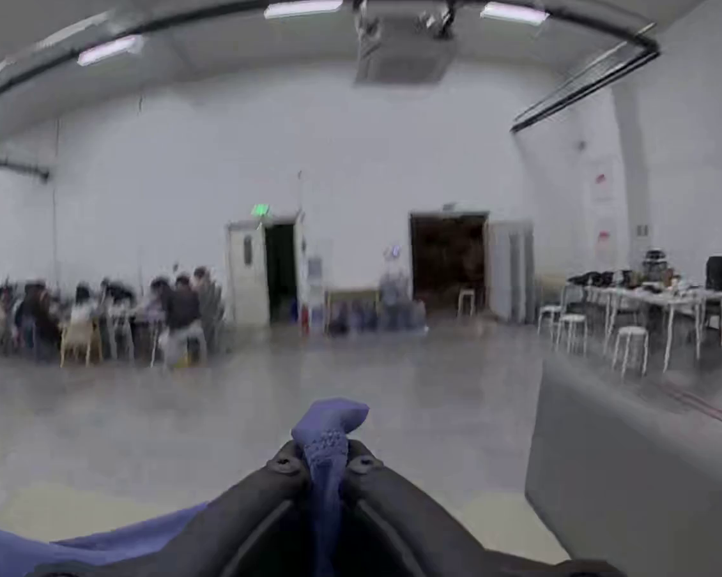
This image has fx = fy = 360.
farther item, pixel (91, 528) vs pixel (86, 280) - Pixel (86, 280)
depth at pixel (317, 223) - 6.8 metres
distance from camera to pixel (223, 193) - 6.6 metres
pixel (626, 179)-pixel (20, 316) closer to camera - Pixel (20, 316)
